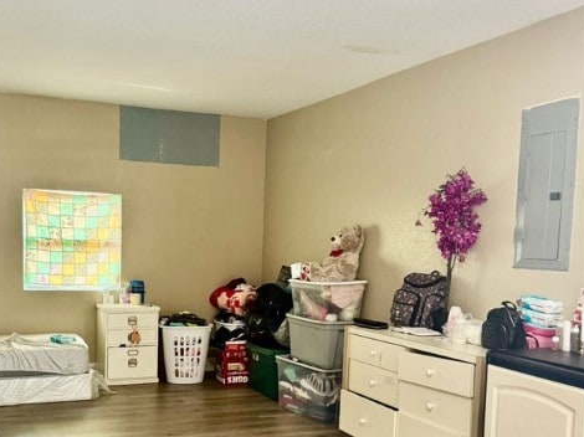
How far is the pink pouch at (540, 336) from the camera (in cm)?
297.9
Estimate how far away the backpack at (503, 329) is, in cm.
298.2
